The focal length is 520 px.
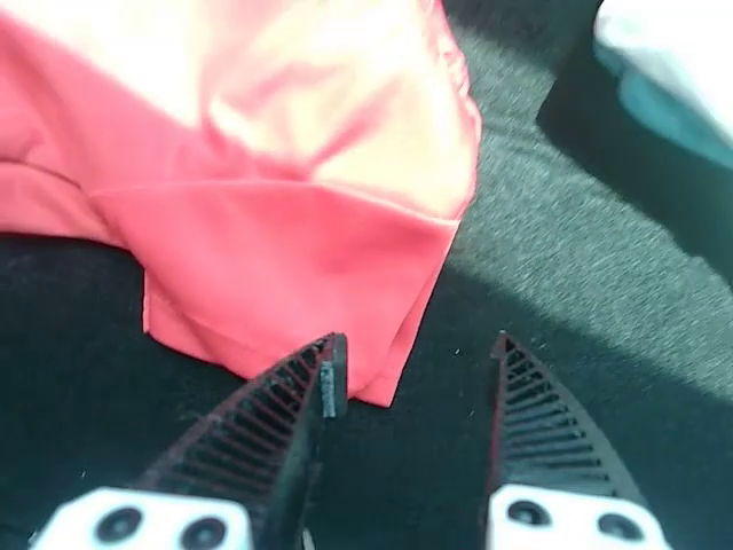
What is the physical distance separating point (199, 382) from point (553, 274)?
17.0cm

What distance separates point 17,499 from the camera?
0.243 m

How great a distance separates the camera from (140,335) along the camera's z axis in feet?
0.763

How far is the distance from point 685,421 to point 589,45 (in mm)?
187

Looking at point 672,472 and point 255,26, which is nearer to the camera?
point 255,26

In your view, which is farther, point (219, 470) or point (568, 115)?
point (568, 115)

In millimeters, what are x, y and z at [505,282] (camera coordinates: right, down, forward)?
(66, 7, 238)

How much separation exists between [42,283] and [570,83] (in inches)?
9.45

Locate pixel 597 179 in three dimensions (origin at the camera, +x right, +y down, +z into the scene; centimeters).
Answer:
(10.4, -3.9, 23.1)

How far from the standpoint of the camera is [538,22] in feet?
0.701

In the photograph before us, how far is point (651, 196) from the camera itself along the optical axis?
234 mm

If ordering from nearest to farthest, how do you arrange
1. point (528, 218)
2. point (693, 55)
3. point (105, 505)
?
1. point (105, 505)
2. point (693, 55)
3. point (528, 218)

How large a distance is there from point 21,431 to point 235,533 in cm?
21.6

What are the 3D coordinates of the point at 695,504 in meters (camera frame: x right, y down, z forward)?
(0.175, 0.124, 0.271)

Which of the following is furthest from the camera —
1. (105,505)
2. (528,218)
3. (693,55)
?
(528,218)

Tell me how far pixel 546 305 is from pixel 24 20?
23.8cm

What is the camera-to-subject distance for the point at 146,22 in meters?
0.193

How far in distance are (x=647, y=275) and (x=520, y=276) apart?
6.0cm

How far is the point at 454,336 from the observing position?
0.242m

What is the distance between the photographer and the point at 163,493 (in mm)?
81

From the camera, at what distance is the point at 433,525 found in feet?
0.863

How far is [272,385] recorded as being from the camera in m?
0.111

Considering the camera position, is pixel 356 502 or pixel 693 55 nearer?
pixel 693 55
